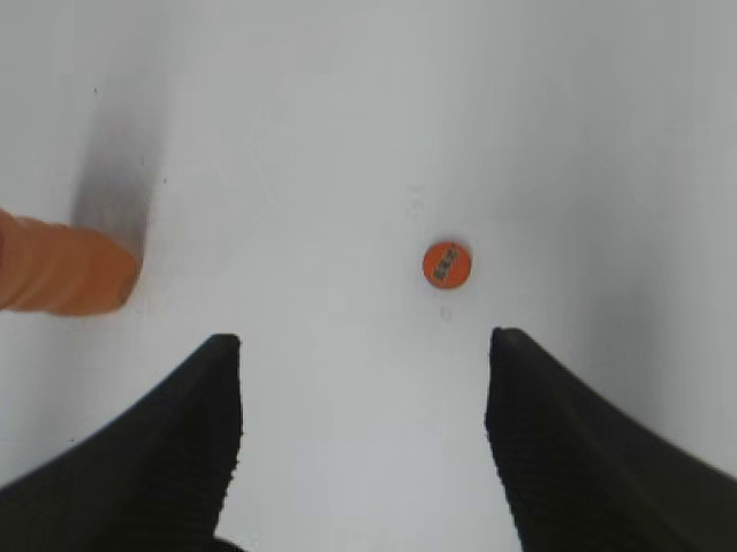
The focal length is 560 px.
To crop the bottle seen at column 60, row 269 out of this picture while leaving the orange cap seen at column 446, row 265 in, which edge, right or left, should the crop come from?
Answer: left
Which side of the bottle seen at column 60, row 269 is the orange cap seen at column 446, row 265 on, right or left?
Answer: right
